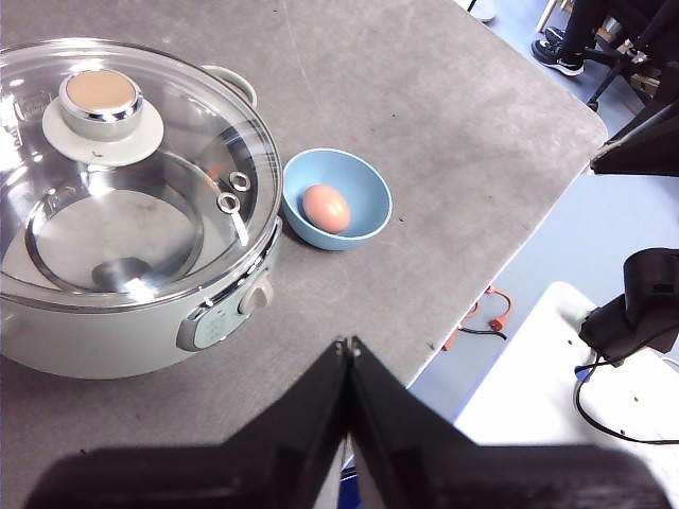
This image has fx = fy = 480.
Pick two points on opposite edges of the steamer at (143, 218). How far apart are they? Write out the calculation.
Physical size ≈ 26.4 cm
Edge pixels: (143, 46), (143, 373)
Apparent size = 373 - 46 = 327 px
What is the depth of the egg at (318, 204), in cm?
50.7
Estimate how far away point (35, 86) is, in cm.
35.8
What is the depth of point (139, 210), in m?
0.361
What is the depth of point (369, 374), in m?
0.105
